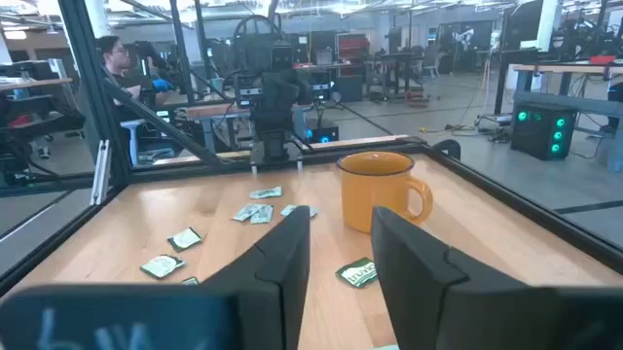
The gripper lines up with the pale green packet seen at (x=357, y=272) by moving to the right.
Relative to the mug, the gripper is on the left.
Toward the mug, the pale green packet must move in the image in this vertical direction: up.
